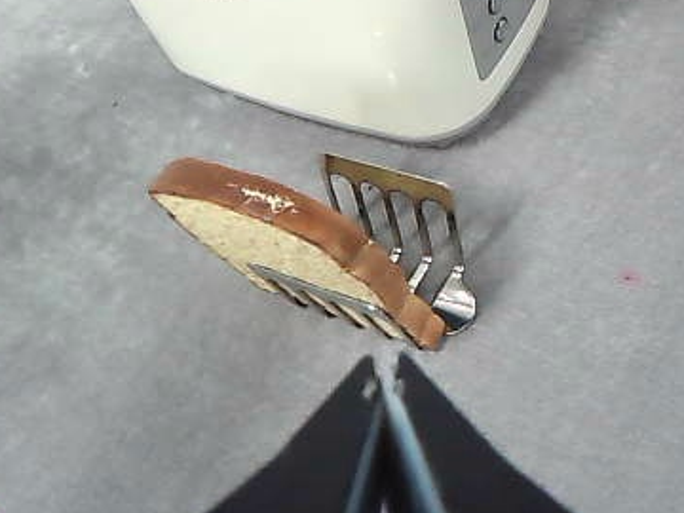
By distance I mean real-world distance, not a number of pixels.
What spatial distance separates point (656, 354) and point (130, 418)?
27.3 cm

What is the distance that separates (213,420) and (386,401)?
0.357 m

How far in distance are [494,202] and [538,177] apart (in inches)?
1.11

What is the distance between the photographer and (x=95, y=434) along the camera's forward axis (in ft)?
1.546

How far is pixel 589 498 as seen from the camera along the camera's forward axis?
379 millimetres

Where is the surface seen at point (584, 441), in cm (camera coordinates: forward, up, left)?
(39.3, -8.5, -11.1)

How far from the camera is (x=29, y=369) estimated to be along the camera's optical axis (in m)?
0.506

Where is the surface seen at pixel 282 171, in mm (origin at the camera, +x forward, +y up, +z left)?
(527, 52, 37)

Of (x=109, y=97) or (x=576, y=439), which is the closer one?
(x=576, y=439)

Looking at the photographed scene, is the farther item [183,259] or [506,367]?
[183,259]

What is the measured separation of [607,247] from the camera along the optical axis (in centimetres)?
43.7

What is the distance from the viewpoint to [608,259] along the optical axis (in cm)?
43.4

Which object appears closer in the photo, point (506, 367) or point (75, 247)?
point (506, 367)

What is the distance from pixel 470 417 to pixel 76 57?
40.7 cm

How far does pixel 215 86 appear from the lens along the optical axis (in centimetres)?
55.8

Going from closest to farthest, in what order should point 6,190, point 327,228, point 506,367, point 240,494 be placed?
point 240,494, point 327,228, point 506,367, point 6,190

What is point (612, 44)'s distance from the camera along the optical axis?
502 mm

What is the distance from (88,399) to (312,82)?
214mm

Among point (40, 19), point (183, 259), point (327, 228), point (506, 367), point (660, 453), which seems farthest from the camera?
point (40, 19)

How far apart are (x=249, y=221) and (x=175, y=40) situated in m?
0.228

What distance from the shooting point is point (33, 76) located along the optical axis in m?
0.640

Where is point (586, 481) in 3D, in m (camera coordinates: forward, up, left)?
(0.384, -0.100, -0.109)

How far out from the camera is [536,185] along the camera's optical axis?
46.9 cm
